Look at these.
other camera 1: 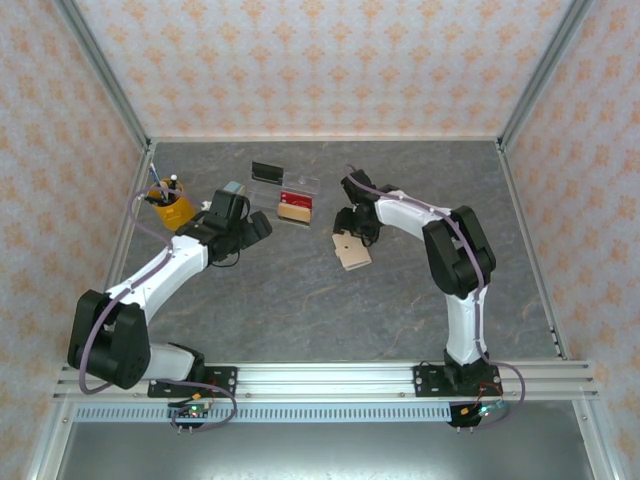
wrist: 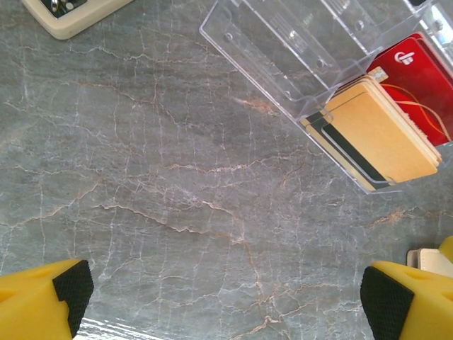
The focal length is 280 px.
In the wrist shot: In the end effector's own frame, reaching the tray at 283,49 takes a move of 0.04 metres right, 0.06 metres up and 0.17 metres forward.
